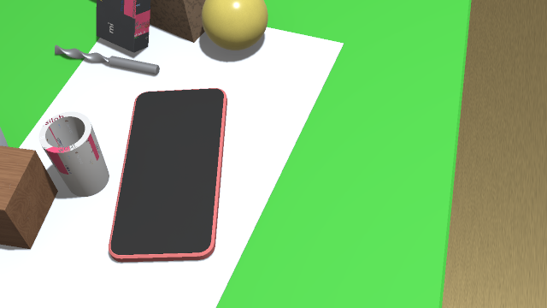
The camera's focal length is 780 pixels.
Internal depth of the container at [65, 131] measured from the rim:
5.6 cm
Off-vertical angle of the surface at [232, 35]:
9 degrees
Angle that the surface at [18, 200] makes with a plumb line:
0 degrees
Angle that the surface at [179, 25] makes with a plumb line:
0 degrees
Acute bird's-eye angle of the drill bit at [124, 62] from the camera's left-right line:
20 degrees
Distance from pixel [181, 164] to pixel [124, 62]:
13.0 cm
